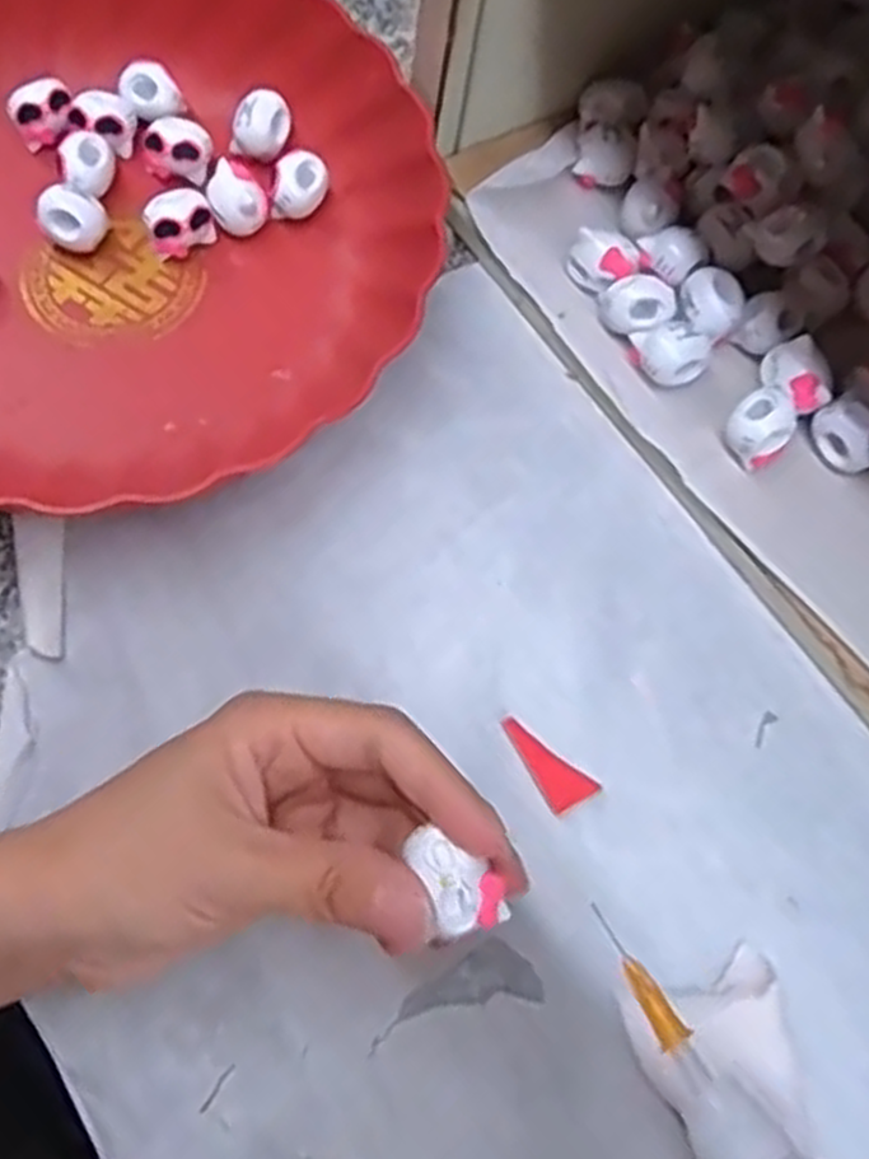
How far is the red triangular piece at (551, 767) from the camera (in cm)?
31.7
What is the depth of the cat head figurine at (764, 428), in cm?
33.9
